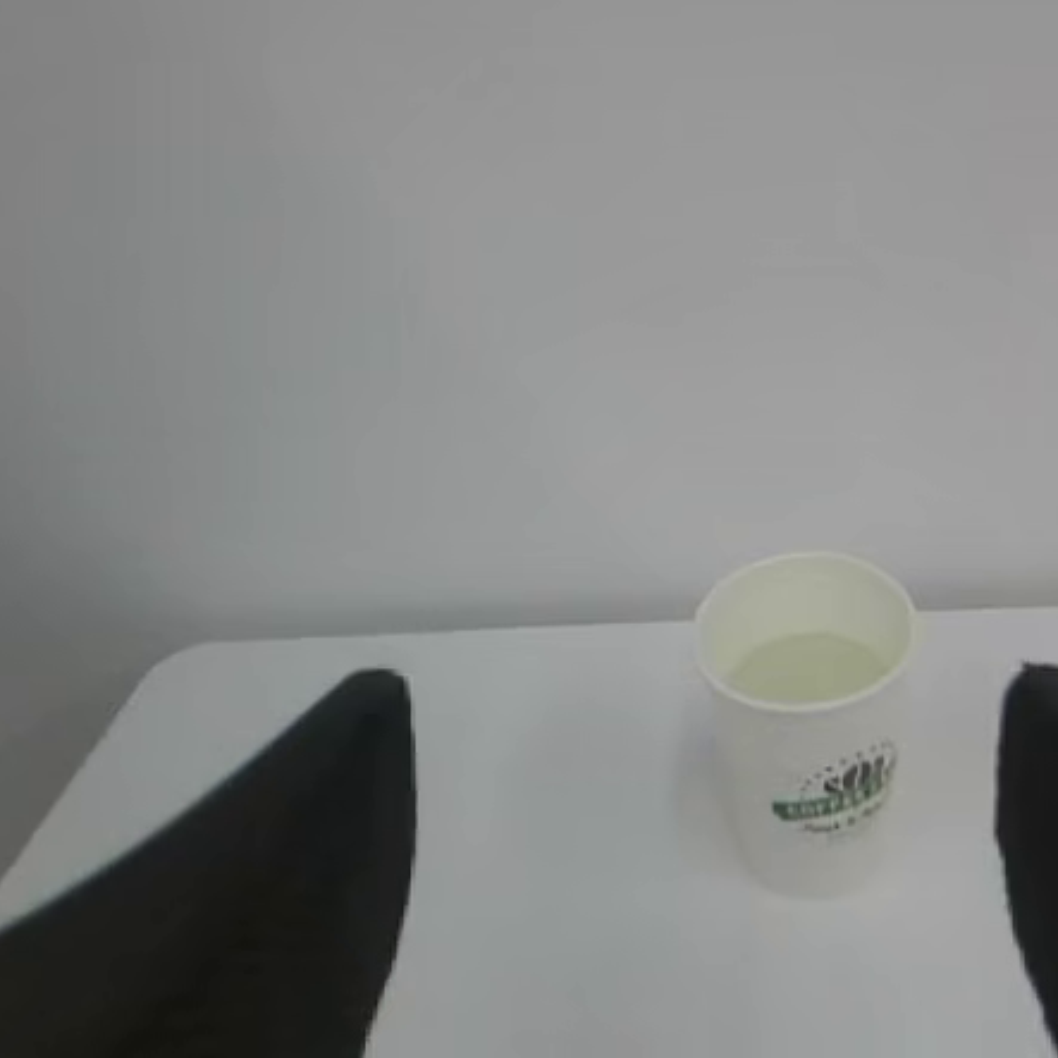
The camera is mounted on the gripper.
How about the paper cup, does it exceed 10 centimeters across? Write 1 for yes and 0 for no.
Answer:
0
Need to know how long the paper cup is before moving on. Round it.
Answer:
13 centimeters.
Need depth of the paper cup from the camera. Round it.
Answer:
37 centimeters.
